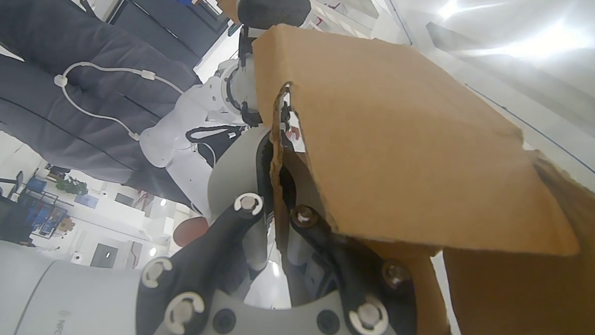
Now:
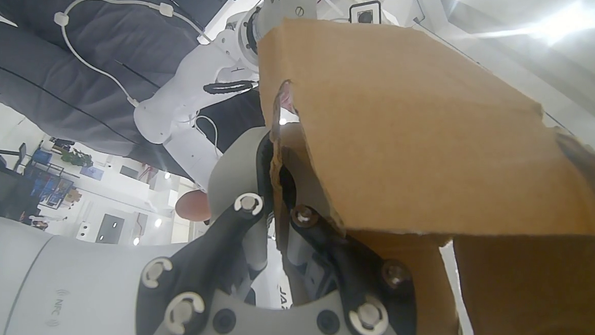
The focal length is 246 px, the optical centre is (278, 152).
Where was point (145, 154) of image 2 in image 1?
[142, 180]
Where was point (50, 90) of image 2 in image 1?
[54, 120]
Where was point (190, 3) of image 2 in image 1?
[188, 36]
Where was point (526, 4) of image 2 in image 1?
[508, 28]
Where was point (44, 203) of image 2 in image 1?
[37, 233]
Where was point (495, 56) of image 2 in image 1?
[482, 77]
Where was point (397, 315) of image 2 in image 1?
on the gripper
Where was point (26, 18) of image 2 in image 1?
[32, 53]
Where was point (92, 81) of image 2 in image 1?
[93, 113]
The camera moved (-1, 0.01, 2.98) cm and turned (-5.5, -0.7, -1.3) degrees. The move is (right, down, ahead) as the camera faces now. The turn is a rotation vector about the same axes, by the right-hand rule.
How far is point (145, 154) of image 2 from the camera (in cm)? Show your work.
In image 1: (142, 180)
Lens distortion: small
With the camera's turn undone = (142, 180) rotated by (5.5, 0.7, 1.3) degrees = (146, 153)
Parallax in x = 146 - 145 = 1 px, too small to triangulate
Estimated depth: about 77.2 cm
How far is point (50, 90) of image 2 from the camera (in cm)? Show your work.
In image 1: (54, 120)
Lens distortion: too large to triangulate
Estimated depth: about 57.5 cm
